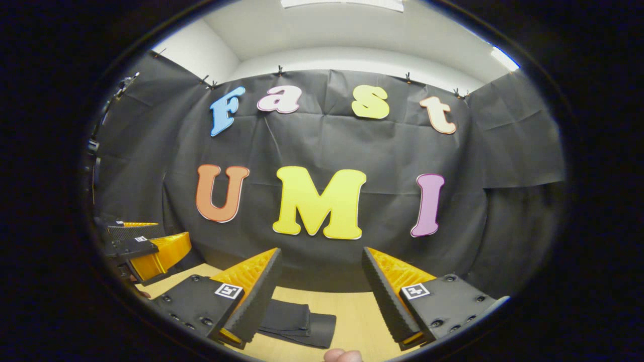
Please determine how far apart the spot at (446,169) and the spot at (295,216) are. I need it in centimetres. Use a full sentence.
The segment joining the spot at (446,169) and the spot at (295,216) has a length of 73.6 cm.

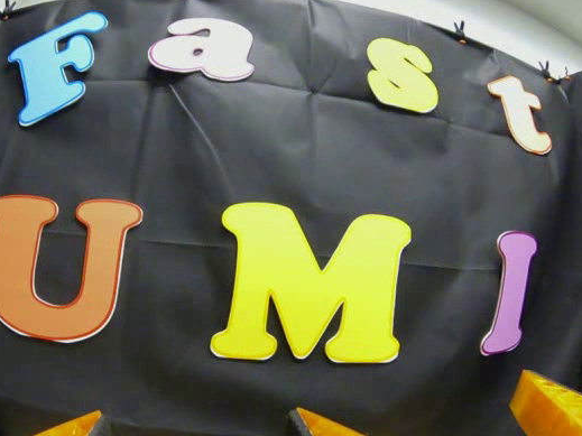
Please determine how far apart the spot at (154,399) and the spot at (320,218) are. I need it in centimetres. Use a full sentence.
The segment joining the spot at (154,399) and the spot at (320,218) has a length of 45.1 cm.

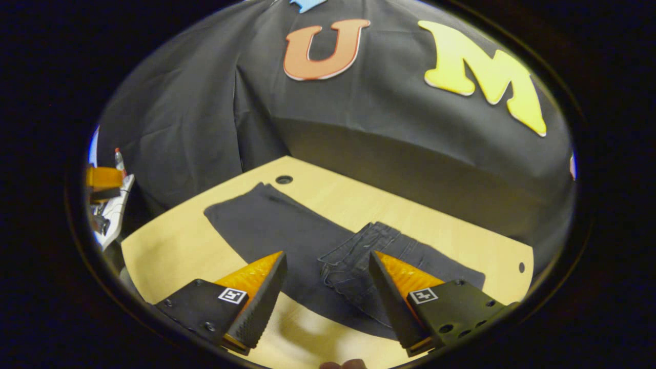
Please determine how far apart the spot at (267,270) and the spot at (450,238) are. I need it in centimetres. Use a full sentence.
The segment joining the spot at (267,270) and the spot at (450,238) has a length of 39.5 cm.

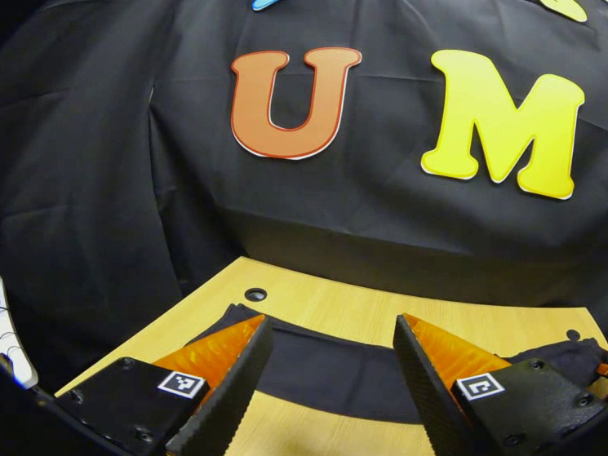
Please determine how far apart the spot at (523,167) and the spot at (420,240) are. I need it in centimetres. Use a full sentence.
The segment joining the spot at (523,167) and the spot at (420,240) has a length of 28.4 cm.

